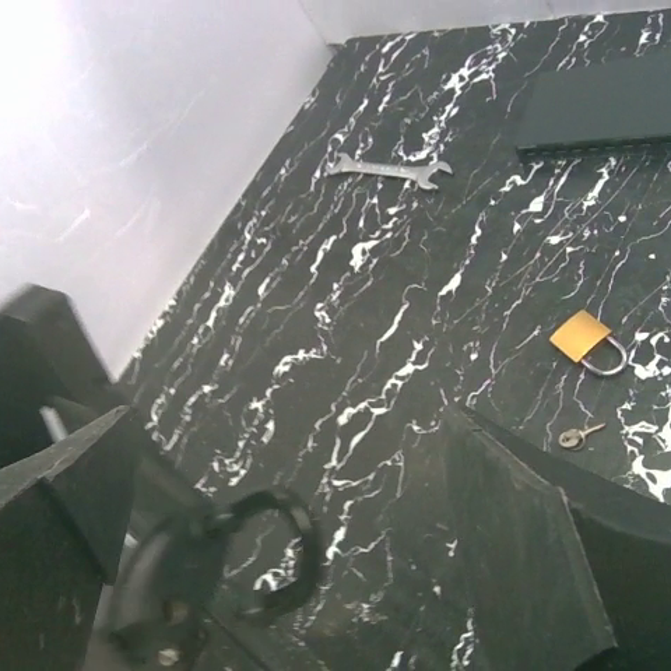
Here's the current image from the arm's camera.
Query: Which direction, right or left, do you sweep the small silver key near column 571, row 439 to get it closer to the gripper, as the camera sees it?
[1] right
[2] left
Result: [2]
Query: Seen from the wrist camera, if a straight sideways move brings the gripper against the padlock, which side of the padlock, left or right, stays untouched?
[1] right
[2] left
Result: [1]
